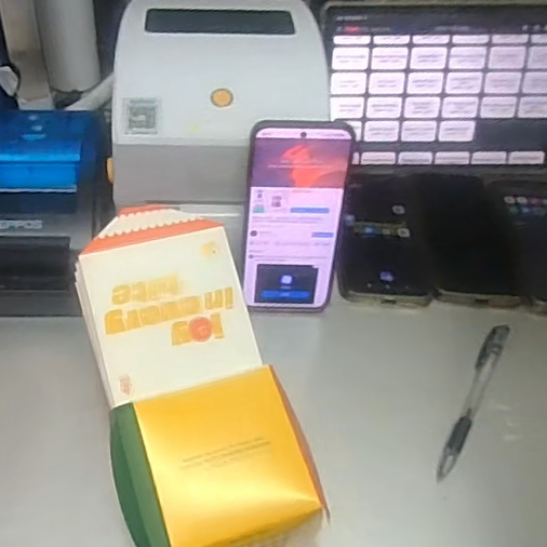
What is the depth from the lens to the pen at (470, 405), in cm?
49.0
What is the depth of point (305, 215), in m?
0.504
